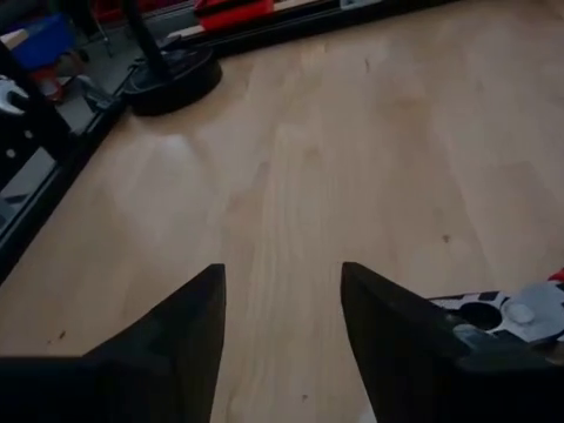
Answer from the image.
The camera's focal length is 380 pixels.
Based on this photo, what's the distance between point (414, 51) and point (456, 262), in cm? 27.5
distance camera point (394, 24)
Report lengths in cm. 47.2
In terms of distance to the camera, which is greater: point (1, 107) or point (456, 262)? point (1, 107)
